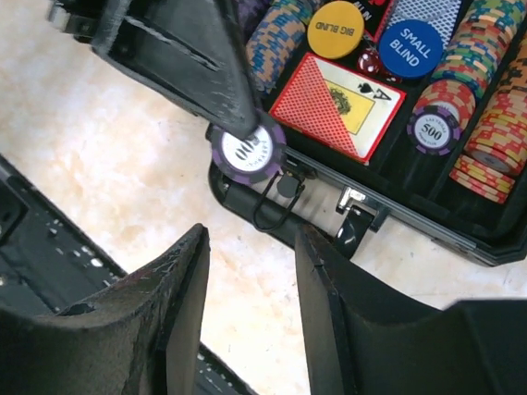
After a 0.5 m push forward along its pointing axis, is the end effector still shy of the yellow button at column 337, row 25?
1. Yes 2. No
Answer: 2
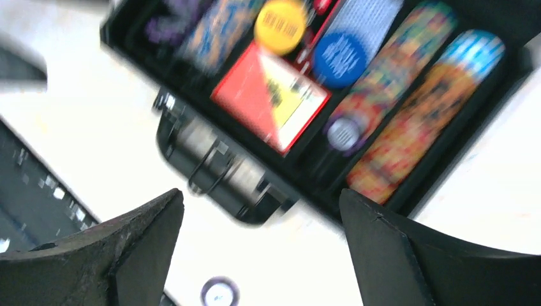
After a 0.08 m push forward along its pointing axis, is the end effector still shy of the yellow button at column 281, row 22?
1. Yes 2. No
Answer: 1
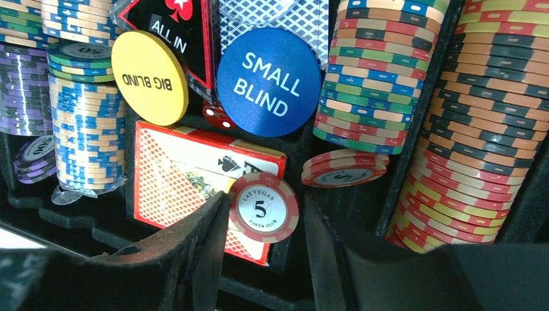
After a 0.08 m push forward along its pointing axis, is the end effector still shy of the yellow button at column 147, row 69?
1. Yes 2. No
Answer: 2
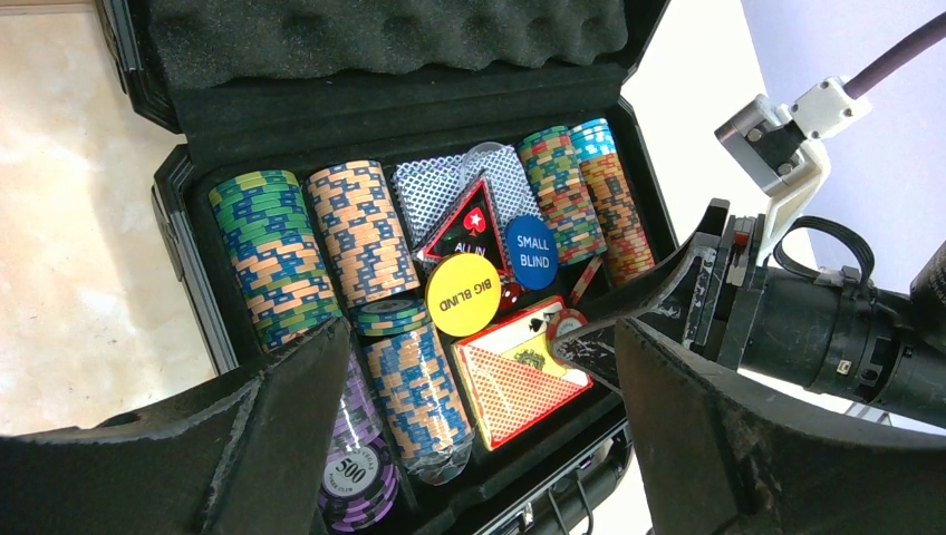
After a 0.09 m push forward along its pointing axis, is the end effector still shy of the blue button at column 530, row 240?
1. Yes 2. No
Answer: 1
